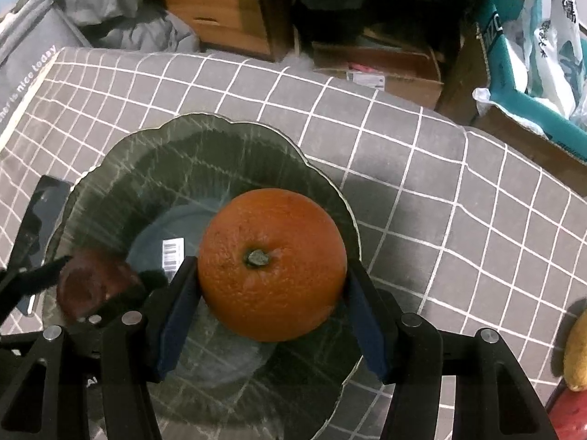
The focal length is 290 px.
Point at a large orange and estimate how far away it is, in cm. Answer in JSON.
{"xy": [272, 252], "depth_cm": 9.2}
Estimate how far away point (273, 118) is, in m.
0.220
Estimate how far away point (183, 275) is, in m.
0.099
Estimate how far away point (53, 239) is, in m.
0.189
